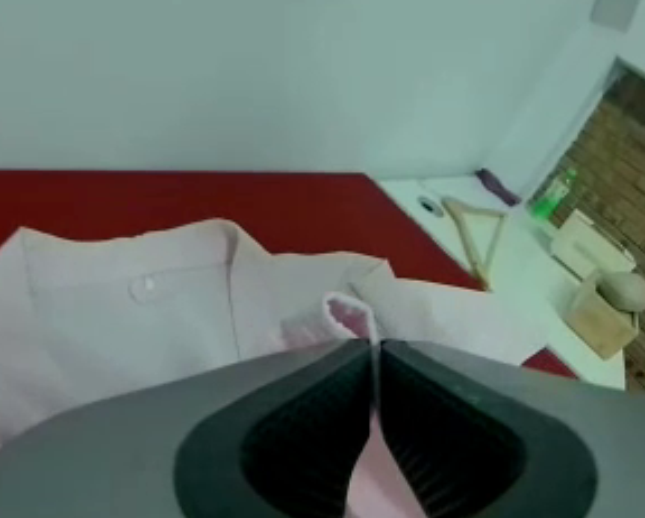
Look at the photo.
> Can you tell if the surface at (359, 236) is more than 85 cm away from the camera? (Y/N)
N.
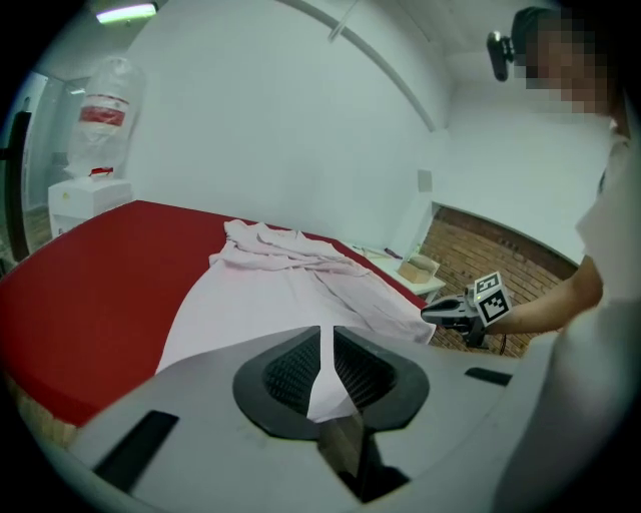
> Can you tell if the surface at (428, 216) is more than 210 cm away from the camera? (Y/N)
N.
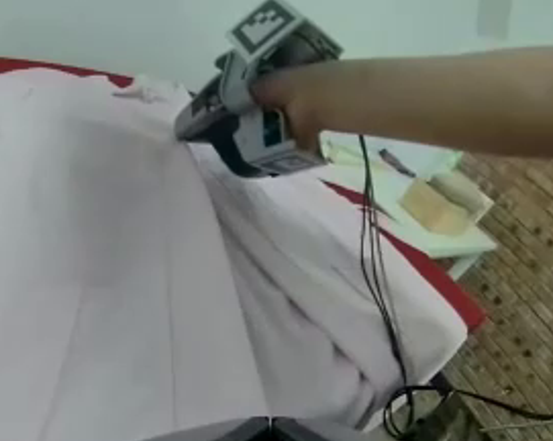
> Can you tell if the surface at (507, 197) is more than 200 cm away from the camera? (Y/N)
N.
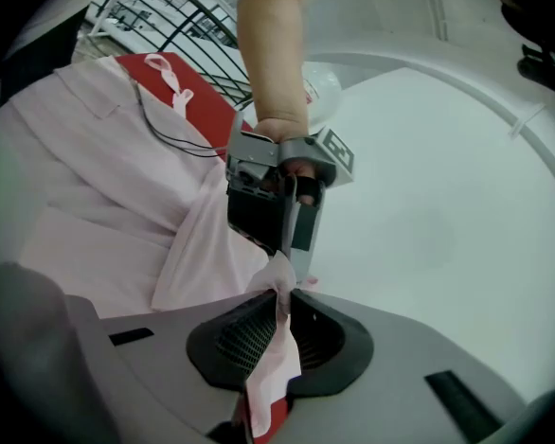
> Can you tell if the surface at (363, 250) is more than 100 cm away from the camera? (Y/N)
N.
